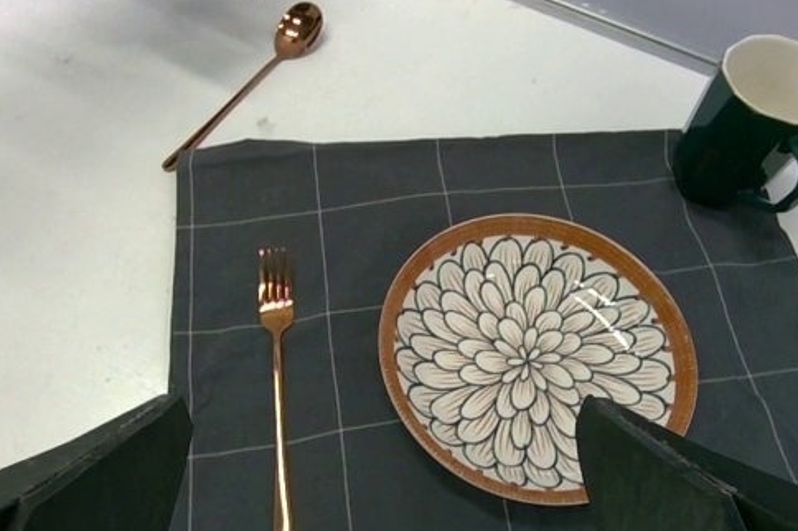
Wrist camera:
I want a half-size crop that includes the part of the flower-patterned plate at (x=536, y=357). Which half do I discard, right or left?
Left.
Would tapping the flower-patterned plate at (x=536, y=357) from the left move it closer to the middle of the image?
No.
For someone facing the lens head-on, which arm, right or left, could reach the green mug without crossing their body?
Left.
